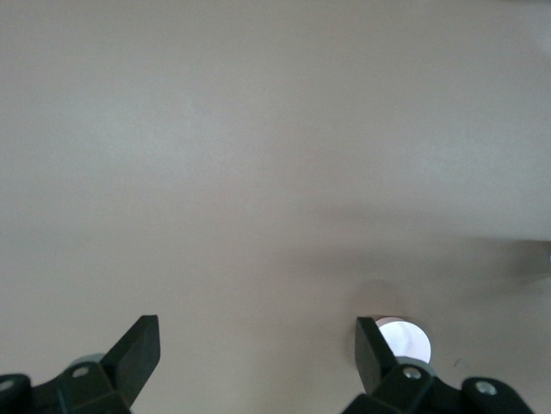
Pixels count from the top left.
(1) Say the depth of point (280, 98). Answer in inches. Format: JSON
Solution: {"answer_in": 22.7}
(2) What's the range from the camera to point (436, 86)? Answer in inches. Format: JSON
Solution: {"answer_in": 22.8}
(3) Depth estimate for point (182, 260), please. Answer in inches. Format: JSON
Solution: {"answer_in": 23.9}
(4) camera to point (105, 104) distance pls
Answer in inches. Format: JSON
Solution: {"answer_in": 22.6}
